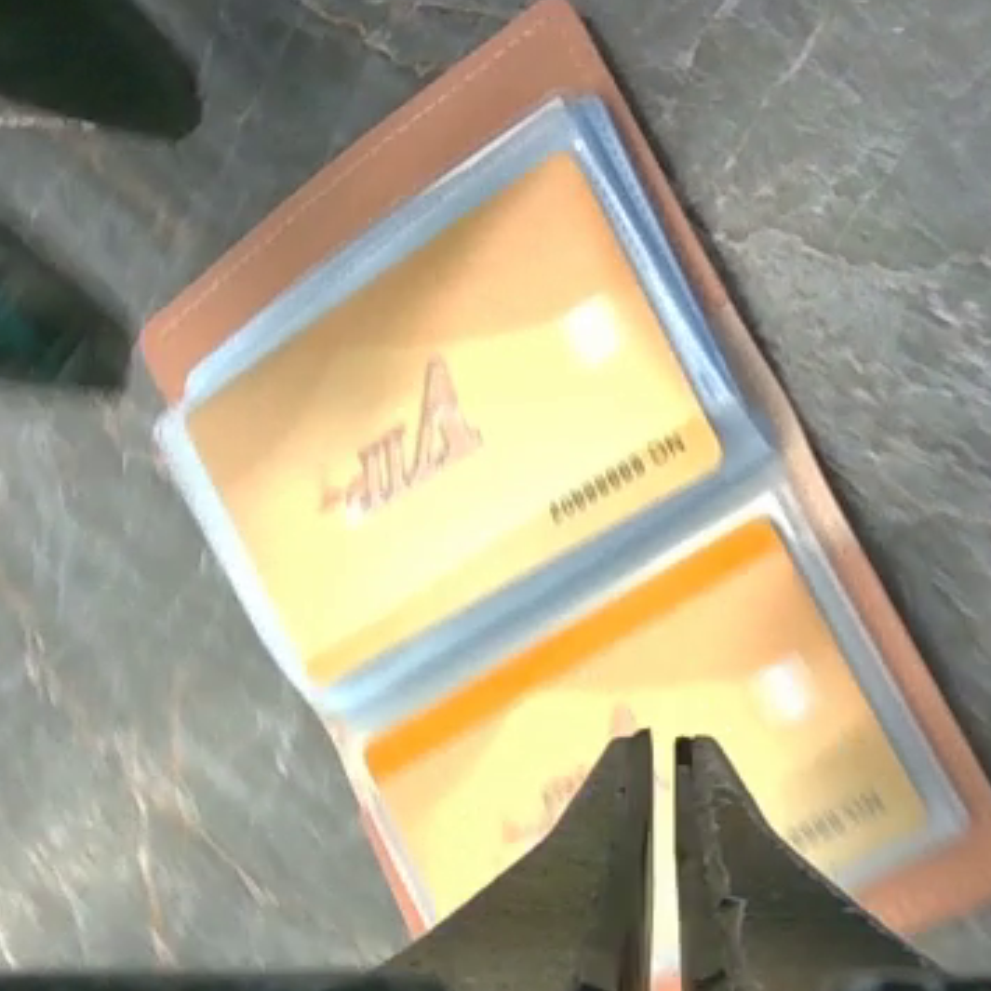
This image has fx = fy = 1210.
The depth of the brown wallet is 19.8cm.
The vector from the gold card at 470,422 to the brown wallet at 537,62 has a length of 6.1cm.
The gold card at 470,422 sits 19.4cm from the camera.
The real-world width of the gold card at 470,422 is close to 5.3cm.
